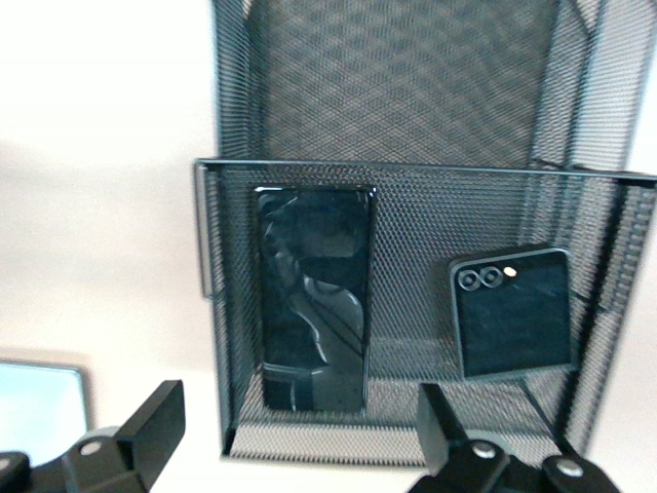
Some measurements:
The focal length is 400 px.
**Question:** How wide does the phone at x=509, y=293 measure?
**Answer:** 0.073m

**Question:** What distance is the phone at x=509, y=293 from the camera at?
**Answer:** About 0.250m from the camera.

